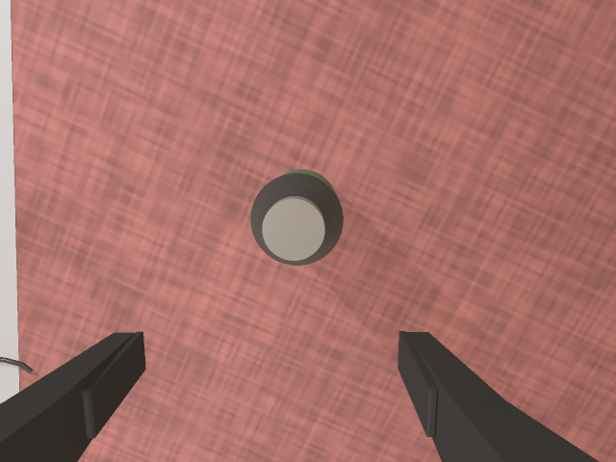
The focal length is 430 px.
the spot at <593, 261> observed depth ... 30.9 cm
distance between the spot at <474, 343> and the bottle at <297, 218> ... 19.6 cm
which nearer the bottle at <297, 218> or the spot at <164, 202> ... the bottle at <297, 218>
